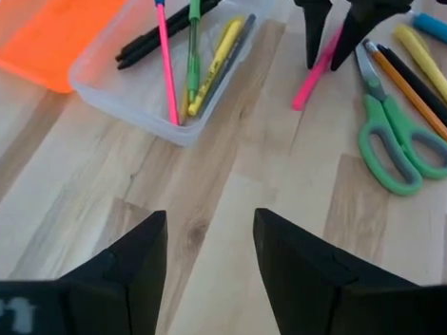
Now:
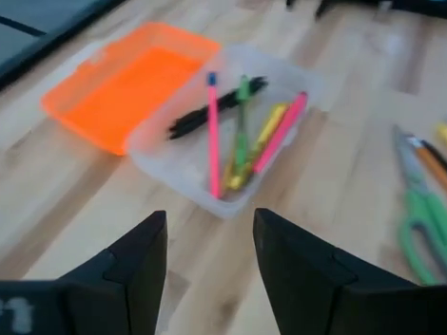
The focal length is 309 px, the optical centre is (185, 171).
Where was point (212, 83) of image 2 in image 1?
[161, 0]
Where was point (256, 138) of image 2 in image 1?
[211, 58]
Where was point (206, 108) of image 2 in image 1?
[156, 30]
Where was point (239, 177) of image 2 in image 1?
[196, 103]
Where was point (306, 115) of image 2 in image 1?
[262, 28]
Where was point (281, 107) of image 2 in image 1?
[237, 22]
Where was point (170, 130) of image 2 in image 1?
[117, 59]
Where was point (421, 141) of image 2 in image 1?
[377, 45]
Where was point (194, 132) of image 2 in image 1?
[144, 59]
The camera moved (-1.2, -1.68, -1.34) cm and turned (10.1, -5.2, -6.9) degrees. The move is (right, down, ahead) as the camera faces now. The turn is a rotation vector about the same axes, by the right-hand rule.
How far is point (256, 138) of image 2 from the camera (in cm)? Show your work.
In image 1: (211, 58)
Lens distortion: small
Without the rotation = (211, 58) rotated by (-10.1, 5.2, 6.9) degrees = (248, 121)
Shift in y = 121 − 138 = -17 px
Pixels from centre = 121 − 171 = -50 px
Depth = (focal length × move down − pixels from centre × move ahead) / shift = (309 × (-1.68) − (-50) × (-1.34)) / (-17) = (-519.12 − 67) / (-17) = -586.12 / (-17) = 34.5 cm
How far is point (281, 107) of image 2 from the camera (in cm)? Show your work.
In image 1: (237, 22)
Lens distortion: small
Without the rotation = (237, 22) rotated by (-10.1, 5.2, 6.9) degrees = (276, 90)
Shift in y = 90 − 107 = -17 px
Pixels from centre = 90 − 171 = -81 px
Depth = (focal length × move down − pixels from centre × move ahead) / shift = (309 × (-1.68) − (-81) × (-1.34)) / (-17) = (-519.12 − 108.54) / (-17) = -627.66 / (-17) = 36.9 cm
